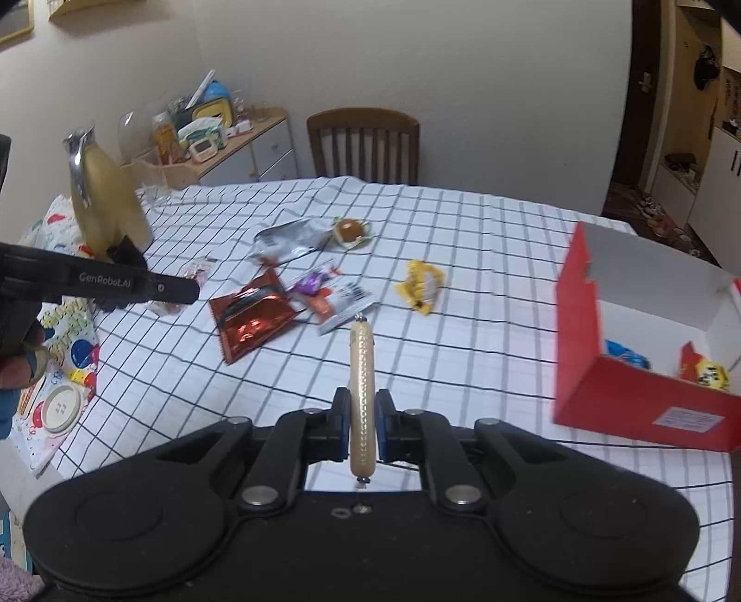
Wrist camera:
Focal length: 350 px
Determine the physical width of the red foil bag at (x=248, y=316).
approx. 6.4 centimeters
